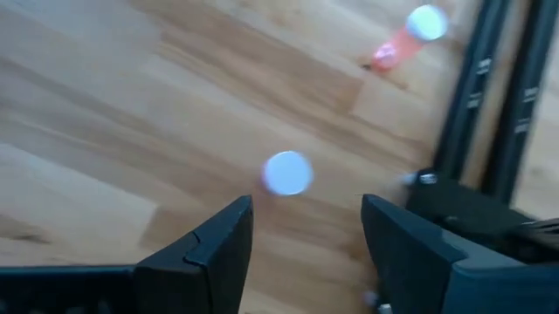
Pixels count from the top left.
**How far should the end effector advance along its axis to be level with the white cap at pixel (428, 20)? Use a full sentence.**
Along the tool axis, the white cap at pixel (428, 20) sits beyond the tool tip by 131 millimetres.

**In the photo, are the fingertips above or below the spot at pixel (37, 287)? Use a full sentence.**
In the photo, the fingertips are above the spot at pixel (37, 287).

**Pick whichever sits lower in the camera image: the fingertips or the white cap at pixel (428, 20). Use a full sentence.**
In the camera image, the fingertips appear lower than the white cap at pixel (428, 20).

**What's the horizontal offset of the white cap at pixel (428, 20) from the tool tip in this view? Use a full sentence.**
Measured sideways from the fingers, the position of the white cap at pixel (428, 20) is 94 millimetres to the right.

